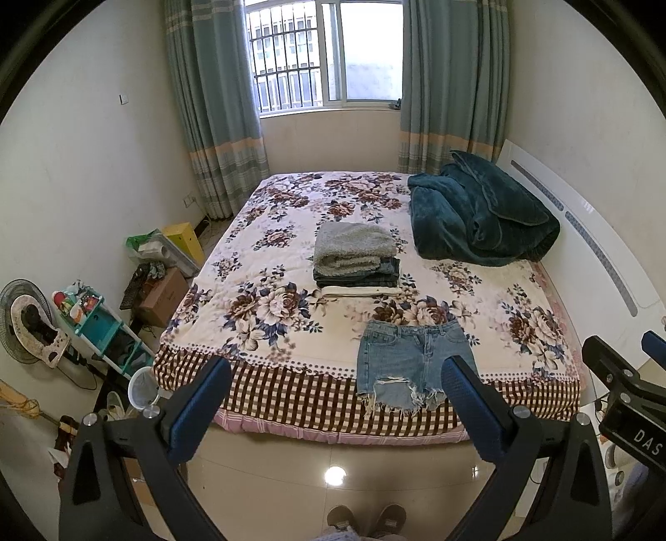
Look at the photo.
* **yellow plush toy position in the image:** yellow plush toy not found
